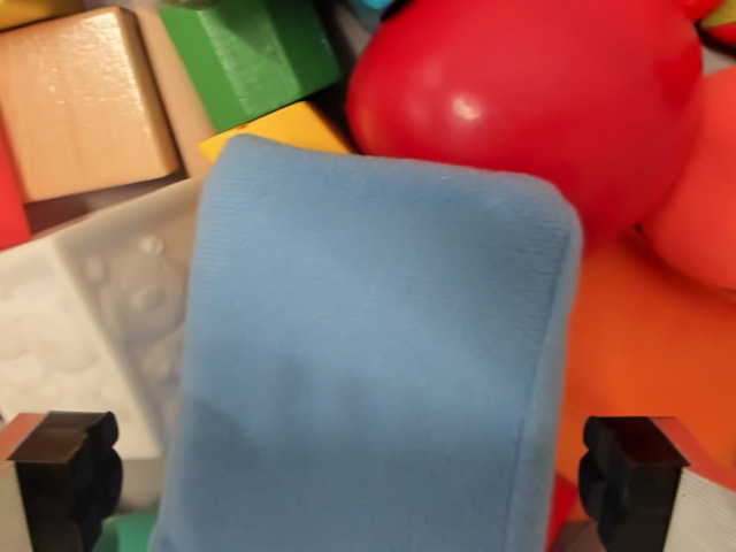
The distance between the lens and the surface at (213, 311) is 0.115m.
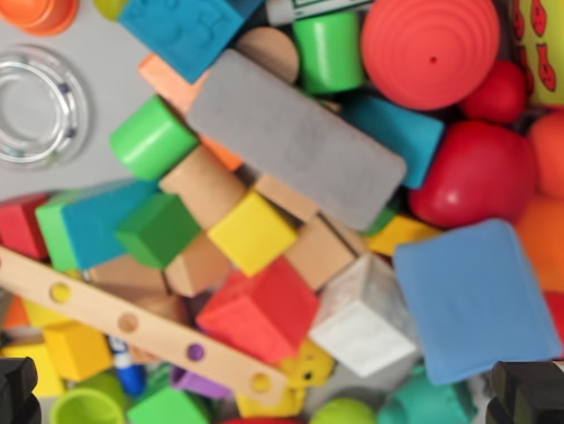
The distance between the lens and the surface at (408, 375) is 0.465m.
